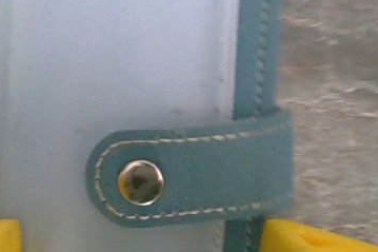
[request] What horizontal-and-vertical displacement aligns the gripper with the teal strap seen at (x=200, y=178) in centimeters?
[reply] right: 1.2cm and up: 1.8cm
